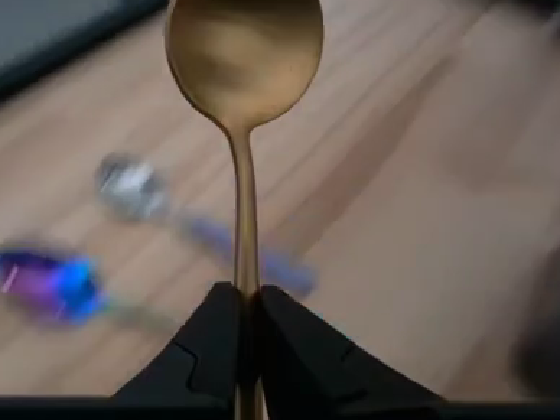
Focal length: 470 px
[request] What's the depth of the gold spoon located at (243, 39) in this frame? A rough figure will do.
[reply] 11 centimetres
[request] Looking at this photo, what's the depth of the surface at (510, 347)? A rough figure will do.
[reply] 29 centimetres
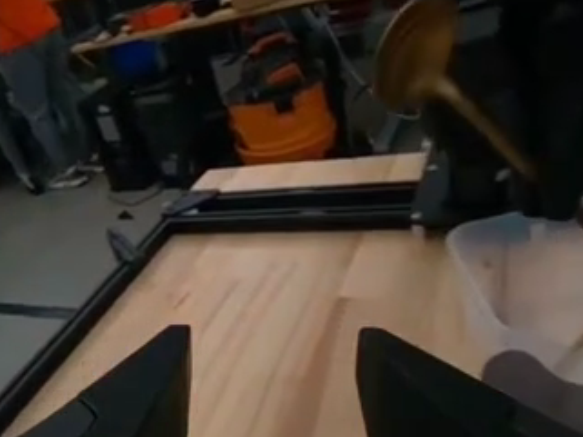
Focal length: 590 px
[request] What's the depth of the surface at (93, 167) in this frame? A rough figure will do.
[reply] 360 centimetres
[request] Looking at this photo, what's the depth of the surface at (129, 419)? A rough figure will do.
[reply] 7 centimetres
